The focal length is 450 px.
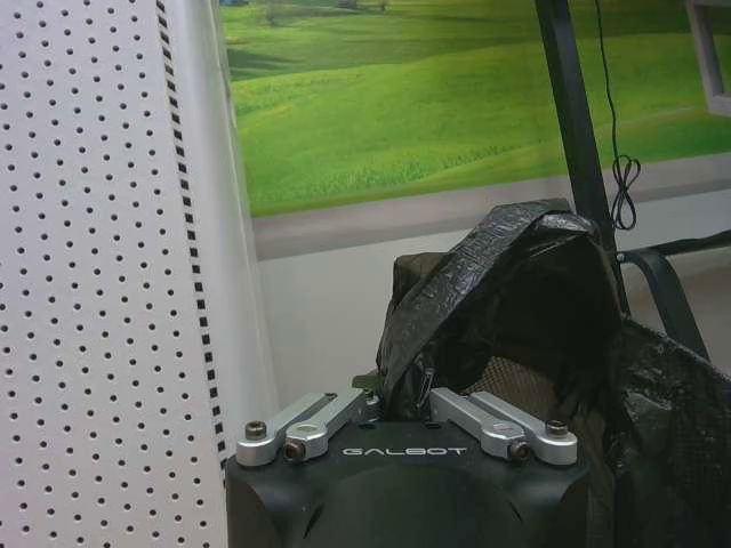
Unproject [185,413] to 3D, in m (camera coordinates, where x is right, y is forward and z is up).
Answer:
(-0.137, 0.342, -0.100)

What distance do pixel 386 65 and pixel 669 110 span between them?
653mm

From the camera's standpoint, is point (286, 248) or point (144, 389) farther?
point (286, 248)

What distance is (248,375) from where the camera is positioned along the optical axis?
0.382 metres

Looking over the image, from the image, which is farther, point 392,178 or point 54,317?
point 392,178

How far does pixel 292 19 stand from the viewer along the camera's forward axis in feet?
3.015

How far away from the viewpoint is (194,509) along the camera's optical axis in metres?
0.337

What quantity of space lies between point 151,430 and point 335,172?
664mm

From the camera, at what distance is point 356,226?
2.957 ft

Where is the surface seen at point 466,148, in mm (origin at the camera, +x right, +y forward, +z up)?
(212, 942, 279)

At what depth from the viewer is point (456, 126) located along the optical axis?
0.944 m

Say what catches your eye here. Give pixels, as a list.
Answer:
- black liner bag (503, 285)

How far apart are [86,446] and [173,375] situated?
0.079 meters

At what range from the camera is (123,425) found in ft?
1.100

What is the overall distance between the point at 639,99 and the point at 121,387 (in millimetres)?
1149

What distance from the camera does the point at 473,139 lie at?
0.946 meters

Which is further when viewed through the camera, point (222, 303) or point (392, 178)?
point (392, 178)

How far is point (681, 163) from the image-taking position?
1.004m
